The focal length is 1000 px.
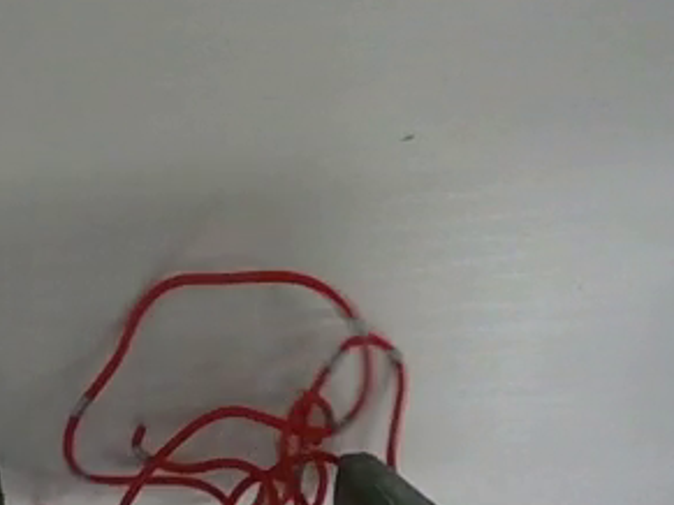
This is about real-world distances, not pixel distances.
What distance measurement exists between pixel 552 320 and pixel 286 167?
47 mm

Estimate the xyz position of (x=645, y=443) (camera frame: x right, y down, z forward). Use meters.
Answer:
(0.048, 0.031, 0.166)

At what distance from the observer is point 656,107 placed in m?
0.129

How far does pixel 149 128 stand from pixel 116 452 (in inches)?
2.17

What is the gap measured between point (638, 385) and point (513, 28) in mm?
65

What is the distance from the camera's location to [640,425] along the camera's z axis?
0.163 meters

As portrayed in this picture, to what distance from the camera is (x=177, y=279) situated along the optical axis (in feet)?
0.430

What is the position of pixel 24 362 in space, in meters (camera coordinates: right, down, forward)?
(-0.044, 0.015, 0.135)

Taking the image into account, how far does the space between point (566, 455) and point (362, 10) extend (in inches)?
3.32

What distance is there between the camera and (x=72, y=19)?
0.108m

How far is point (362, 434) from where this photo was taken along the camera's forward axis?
154 mm

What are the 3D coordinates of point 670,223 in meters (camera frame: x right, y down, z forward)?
(0.043, -0.003, 0.140)

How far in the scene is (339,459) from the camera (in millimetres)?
147

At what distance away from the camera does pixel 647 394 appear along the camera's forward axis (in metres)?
0.159

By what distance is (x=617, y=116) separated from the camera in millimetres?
129

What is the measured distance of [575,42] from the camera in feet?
0.401

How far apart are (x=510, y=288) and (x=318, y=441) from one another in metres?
0.037

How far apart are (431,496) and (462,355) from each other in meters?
0.031
